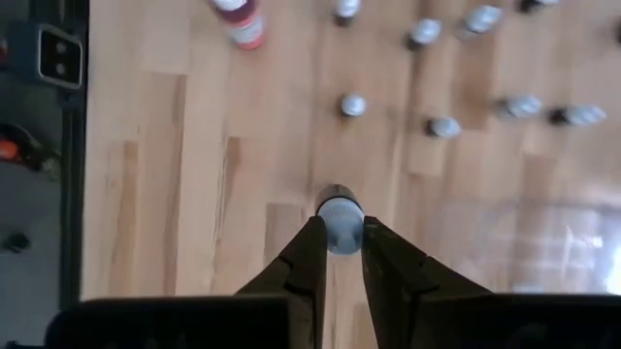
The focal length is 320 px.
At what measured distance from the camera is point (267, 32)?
31.0cm

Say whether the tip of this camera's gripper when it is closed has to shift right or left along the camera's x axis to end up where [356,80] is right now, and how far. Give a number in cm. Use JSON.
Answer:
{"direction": "right", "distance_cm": 2.9}

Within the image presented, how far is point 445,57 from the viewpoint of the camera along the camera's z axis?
0.320 metres

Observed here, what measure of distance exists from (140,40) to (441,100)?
0.305m

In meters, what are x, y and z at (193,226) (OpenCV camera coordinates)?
(-0.127, 0.051, 0.324)

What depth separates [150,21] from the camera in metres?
0.304

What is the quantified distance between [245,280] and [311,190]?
11.8 centimetres

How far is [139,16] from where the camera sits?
0.303 m

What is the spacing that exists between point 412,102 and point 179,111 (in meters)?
0.234

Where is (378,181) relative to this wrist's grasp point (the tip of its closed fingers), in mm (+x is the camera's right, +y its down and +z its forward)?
(53, -13, 219)

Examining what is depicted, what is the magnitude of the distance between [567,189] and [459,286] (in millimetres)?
368

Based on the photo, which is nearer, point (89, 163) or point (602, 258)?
point (89, 163)

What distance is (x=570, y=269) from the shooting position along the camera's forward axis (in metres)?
0.346

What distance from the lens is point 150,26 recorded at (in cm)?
30.5

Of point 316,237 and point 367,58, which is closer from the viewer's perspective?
point 316,237

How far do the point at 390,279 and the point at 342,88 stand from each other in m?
0.270

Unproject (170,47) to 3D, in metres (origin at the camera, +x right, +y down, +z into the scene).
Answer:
(-0.144, -0.126, 0.307)

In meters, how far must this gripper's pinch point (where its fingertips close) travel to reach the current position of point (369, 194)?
0.224

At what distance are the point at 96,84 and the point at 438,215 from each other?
369 millimetres

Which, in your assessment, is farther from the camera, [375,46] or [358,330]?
[358,330]

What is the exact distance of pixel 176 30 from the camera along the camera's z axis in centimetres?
30.6

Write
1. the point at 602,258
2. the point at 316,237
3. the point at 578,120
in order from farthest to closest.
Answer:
1. the point at 602,258
2. the point at 578,120
3. the point at 316,237

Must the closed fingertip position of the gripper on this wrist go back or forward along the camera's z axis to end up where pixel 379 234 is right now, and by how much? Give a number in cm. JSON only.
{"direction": "back", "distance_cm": 2.0}

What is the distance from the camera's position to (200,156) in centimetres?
31.8

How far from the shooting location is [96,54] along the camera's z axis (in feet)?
0.999

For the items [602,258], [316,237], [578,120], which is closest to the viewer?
[316,237]

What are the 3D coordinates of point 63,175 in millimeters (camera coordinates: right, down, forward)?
(-254, -1, 313)
